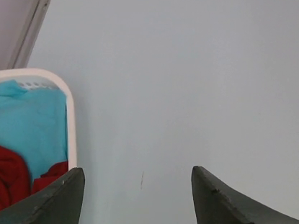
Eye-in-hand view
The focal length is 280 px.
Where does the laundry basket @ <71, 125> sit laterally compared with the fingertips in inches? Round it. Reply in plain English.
It's 3 inches left.
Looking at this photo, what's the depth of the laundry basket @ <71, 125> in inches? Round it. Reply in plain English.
14 inches.
